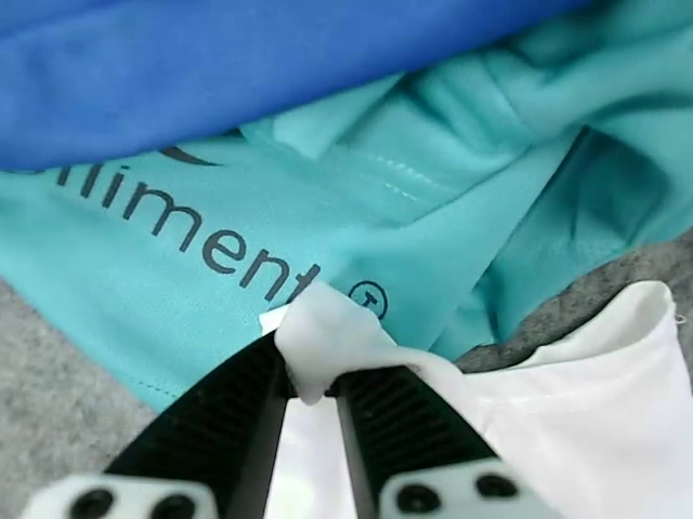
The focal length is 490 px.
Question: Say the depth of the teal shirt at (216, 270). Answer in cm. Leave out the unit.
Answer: 14.0

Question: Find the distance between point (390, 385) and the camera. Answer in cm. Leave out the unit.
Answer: 10.7

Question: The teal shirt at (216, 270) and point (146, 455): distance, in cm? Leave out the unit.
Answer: 6.4

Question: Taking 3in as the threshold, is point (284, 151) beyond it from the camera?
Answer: Yes.

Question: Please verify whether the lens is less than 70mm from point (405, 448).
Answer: No.

